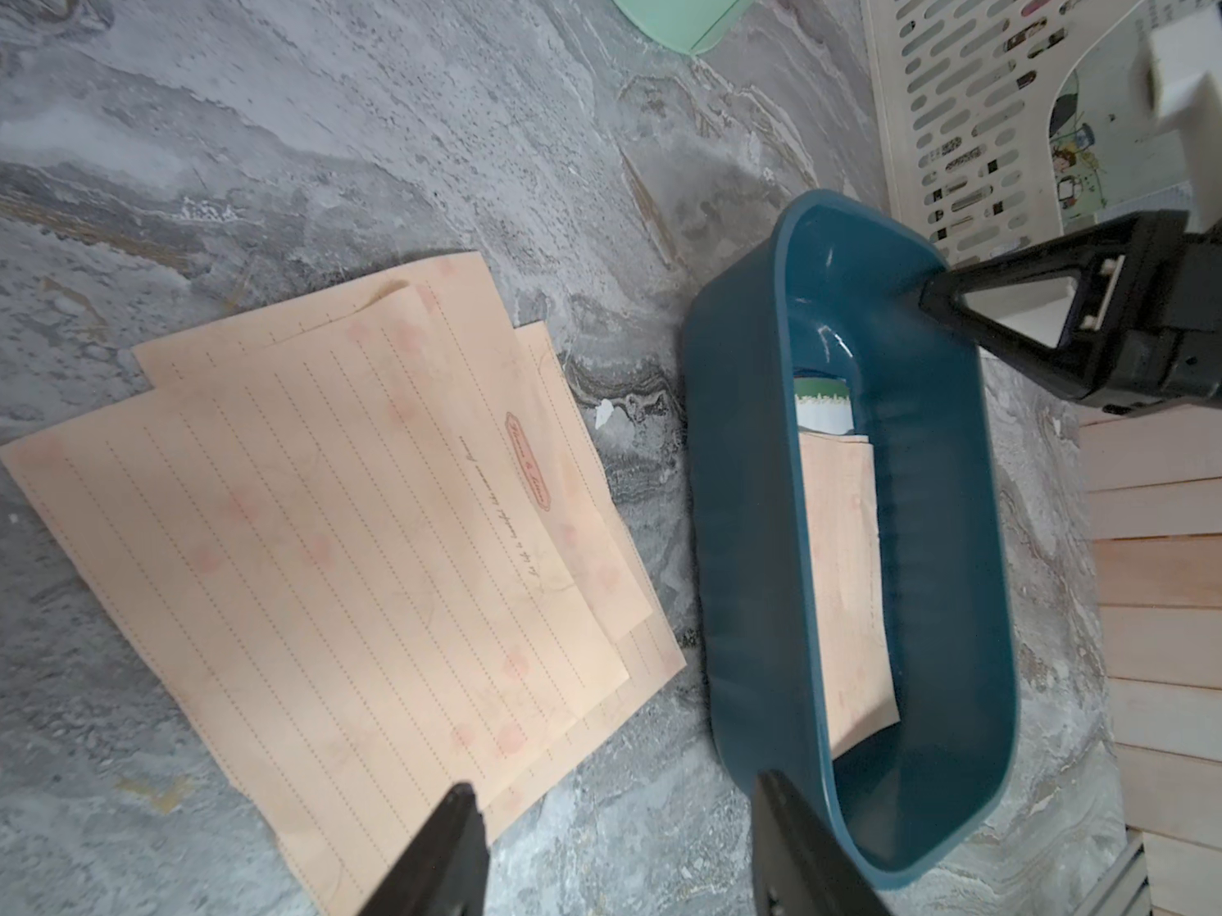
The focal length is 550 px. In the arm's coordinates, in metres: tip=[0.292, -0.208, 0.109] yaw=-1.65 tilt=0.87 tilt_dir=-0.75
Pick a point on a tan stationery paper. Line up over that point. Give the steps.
Tan stationery paper: at (838, 458)
Going straight down, the gripper lands at: (440, 706)
Error right in the picture ≈ 0.193 m
Error up in the picture ≈ 0.095 m
Picture right, in the arm's axes = (cos(yaw), sin(yaw)) = (cos(-1.65), sin(-1.65)) = (-0.079, -0.997)
Picture up, in the arm's axes = (-sin(yaw), cos(yaw)) = (0.997, -0.079)
Move = error right · picture right + error up · picture up = 0.193 · (-0.079, -0.997) + 0.095 · (0.997, -0.079) = (0.079, -0.200) m
New position = tip + move = (0.292, -0.208) + (0.079, -0.200) = (0.371, -0.408) m
Distance to move = √(0.079² + (-0.200)²) = 0.215 m
Lined up already (within 0.02 m)? 0.215 ≥ 0.02, so no
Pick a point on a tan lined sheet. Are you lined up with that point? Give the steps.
Tan lined sheet: at (373, 642)
Going straight down, the gripper lands at: (440, 706)
Error right in the picture ≈ -0.021 m
Error up in the picture ≈ 0.019 m
Picture right, in the arm's axes = (cos(yaw), sin(yaw)) = (cos(-1.65), sin(-1.65)) = (-0.079, -0.997)
Picture up, in the arm's axes = (-sin(yaw), cos(yaw)) = (0.997, -0.079)
Move = error right · picture right + error up · picture up = -0.021 · (-0.079, -0.997) + 0.019 · (0.997, -0.079) = (0.021, 0.019) m
New position = tip + move = (0.292, -0.208) + (0.021, 0.019) = (0.313, -0.189) m
Distance to move = √(0.021² + 0.019²) = 0.028 m
Lined up (within 0.02 m)? 0.028 ≥ 0.02, so no
